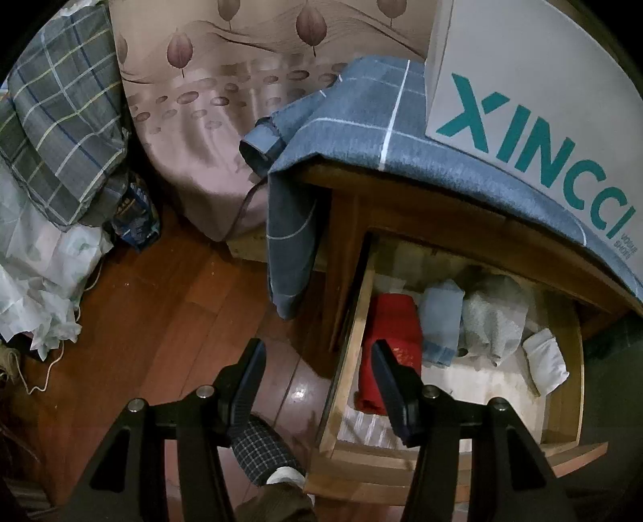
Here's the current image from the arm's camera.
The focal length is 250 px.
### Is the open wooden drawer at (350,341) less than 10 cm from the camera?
no

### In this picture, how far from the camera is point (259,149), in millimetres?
366 mm

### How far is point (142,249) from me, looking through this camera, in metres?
0.679 m

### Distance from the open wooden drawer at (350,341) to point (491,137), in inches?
7.5 in

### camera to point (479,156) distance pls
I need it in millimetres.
106 mm

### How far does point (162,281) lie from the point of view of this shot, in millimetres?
620 mm

